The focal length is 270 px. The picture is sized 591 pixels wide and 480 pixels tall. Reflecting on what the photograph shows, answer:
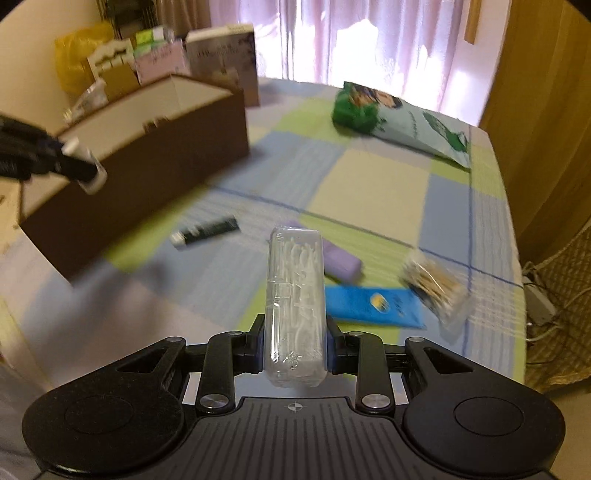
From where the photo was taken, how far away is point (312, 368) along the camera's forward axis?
0.355 ft

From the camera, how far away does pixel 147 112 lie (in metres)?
0.441

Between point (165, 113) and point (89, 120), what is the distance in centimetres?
16.7

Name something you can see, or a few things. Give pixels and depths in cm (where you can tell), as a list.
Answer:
- yellow bag (74, 63)
- dark tube (207, 233): 31.7 cm

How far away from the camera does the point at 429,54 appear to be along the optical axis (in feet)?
3.185

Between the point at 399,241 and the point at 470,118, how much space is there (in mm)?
1221

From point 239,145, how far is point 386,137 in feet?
0.837

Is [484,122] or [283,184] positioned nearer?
[283,184]

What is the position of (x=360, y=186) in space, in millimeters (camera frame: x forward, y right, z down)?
(376, 92, -99)

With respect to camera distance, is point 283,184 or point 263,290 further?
point 283,184

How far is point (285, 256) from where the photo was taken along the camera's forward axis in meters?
0.134

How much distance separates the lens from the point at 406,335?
248 mm

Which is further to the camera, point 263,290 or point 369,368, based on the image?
point 263,290

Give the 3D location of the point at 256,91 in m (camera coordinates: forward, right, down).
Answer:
(0.499, -0.081, -0.344)

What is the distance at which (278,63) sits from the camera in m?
1.326

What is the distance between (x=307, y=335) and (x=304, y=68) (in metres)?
1.637

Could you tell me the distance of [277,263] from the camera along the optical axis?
13.2 cm

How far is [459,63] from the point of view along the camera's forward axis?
0.891 meters
